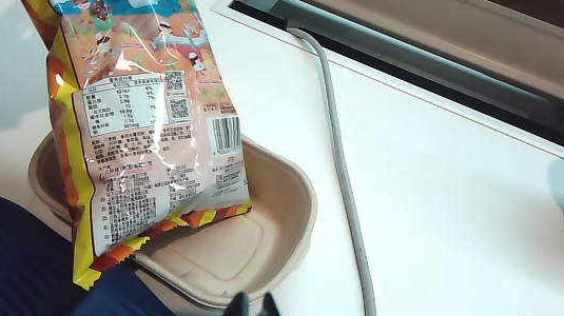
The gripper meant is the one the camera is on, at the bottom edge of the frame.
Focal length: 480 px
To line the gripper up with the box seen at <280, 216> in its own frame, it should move 0.6 centimeters left and 16.0 centimeters down.
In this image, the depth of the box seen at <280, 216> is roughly 34.7 centimeters.
